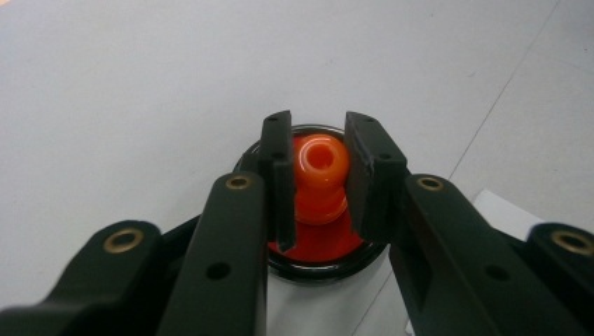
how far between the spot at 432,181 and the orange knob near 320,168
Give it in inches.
1.4
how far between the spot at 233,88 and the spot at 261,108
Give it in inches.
0.8
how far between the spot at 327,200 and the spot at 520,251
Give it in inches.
2.1
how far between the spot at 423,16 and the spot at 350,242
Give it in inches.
6.6
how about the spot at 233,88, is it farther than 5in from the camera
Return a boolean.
true
